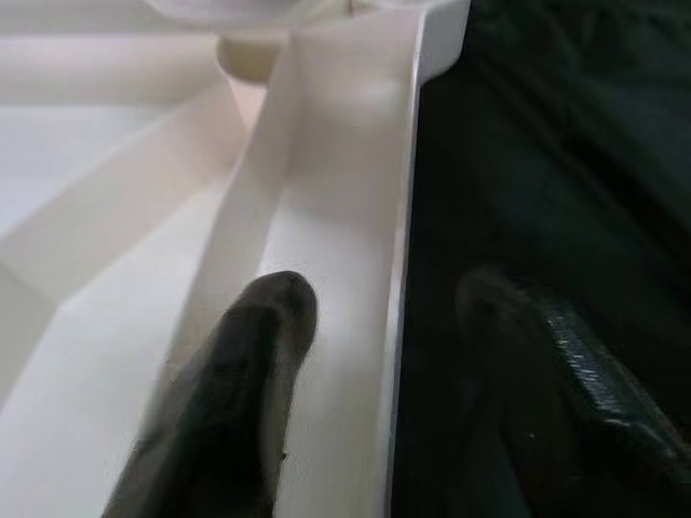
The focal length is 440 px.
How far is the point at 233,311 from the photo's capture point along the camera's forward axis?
7.8 cm

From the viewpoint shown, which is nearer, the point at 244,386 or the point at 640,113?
the point at 244,386

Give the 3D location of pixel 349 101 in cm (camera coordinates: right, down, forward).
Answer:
(0.1, -7.1, 19.7)

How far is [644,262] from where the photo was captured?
0.175m

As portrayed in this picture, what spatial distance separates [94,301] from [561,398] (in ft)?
0.469

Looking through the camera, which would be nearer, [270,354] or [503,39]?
[270,354]

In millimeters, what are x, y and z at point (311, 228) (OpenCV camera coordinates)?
(-12, -12, 155)

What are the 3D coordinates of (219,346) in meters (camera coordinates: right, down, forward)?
(-0.019, 0.013, 0.067)

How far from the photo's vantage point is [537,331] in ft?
0.220

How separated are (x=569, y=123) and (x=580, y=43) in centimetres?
8.4

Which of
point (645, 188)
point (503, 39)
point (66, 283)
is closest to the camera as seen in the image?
point (66, 283)

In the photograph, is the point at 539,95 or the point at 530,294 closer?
the point at 530,294

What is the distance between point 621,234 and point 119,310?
196 millimetres

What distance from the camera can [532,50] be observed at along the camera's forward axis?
274 millimetres

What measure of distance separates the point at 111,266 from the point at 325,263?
0.249ft

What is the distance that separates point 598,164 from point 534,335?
0.598 feet

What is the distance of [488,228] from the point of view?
185mm

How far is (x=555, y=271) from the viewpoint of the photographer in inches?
6.82

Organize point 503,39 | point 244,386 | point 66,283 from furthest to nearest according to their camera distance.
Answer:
point 503,39 > point 66,283 > point 244,386

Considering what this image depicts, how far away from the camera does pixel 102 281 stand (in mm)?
152

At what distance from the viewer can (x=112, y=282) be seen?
0.151m

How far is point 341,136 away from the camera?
0.183m
